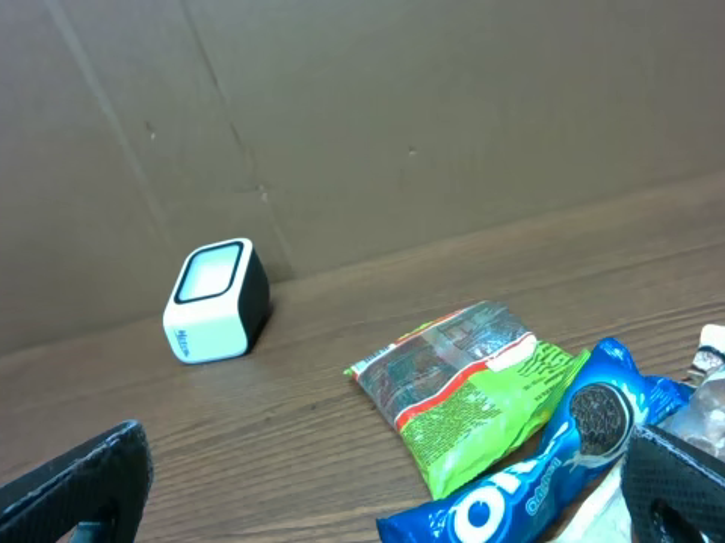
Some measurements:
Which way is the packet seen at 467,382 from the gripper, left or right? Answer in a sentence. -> To bring the tool in line with the packet seen at 467,382, nudge it right.
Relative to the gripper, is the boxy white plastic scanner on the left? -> Yes.
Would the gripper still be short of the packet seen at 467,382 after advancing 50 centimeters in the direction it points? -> No.
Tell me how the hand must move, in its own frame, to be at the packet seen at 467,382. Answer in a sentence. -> The hand-frame displacement from the fingertips to the packet seen at 467,382 is 5.6 centimeters right, 14.1 centimeters down and 20.4 centimeters forward.
